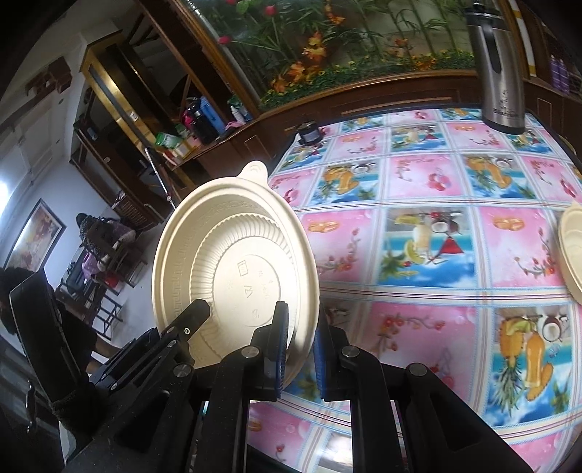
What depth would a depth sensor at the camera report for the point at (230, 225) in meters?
The camera sees the point at (230, 225) at a depth of 0.18 metres.
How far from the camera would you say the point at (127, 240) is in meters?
The point at (127, 240) sits 2.49 metres from the camera.
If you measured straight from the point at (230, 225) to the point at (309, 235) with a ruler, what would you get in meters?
The vector from the point at (230, 225) to the point at (309, 235) has a length of 0.20 metres.
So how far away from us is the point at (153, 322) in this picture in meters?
In this image, the depth of the point at (153, 322) is roughly 1.76 metres.
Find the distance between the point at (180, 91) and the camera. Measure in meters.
The distance from the camera to the point at (180, 91) is 1.57 metres.
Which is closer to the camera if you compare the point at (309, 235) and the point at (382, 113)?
In the comparison between the point at (309, 235) and the point at (382, 113), the closer to the camera is the point at (309, 235).
